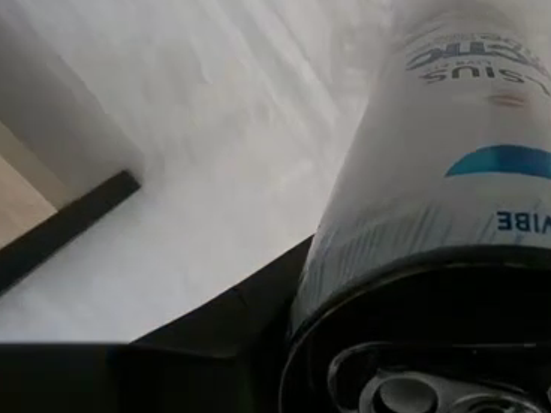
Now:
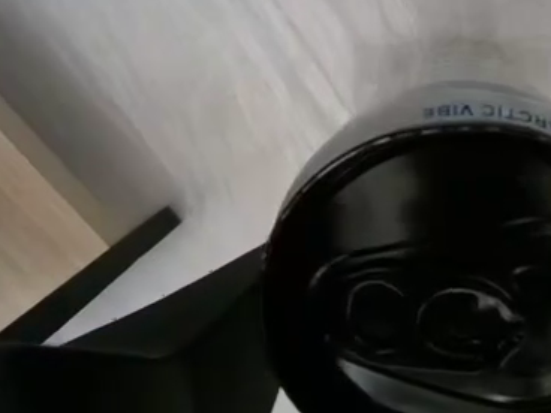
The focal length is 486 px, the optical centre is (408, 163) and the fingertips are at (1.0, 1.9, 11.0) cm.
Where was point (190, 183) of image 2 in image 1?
[149, 147]
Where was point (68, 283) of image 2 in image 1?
[12, 245]
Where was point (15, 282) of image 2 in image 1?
out of view
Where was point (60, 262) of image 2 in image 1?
[1, 223]
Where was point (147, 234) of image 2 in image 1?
[102, 198]
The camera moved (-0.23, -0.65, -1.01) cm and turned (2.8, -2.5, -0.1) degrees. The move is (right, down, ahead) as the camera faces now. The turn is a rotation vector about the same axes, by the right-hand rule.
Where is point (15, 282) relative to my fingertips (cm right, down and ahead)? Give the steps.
Match in image 1: out of view, so can't triangulate
Estimated depth ~ 20.7 cm
Right of the camera ~ -17.0 cm
Down from the camera ~ 5.1 cm
From the fingertips = (right, down, depth) - fingertips = (-17.0, 5.1, 20.7) - (1.0, 1.9, 11.0) = (-18.0, 3.2, 9.7) cm
Between the fingers? no
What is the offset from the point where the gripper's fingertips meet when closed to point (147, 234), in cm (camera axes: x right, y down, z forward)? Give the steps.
Match in image 1: (102, 198)
Lens distortion: small
With the camera's turn undone = (102, 198) rotated by (-2.8, 2.5, 0.1) degrees = (129, 220)
Shift in x = 129 - 147 = -18 px
Pixels from centre = 129 - 408 = -279 px
Depth = (focal length * move right - pixels from centre * move ahead) / shift = (486 * (-0.23) - (-279) * (-1.01)) / (-18) = (-111.78 - 281.79) / (-18) = -393.57 / (-18) = 21.9 cm
Right of the camera = (x - centre x) * depth / focal length = (147 - 408) * 21.9 / 486 = -11.8 cm
Down from the camera = (y - centre y) * depth / focal length = (234 - 163) * 21.9 / 486 = 3.2 cm
From the fingertips = (right, down, depth) - fingertips = (-11.8, 3.2, 21.9) - (1.0, 1.9, 11.0) = (-12.8, 1.3, 10.9) cm
Between the fingers? no
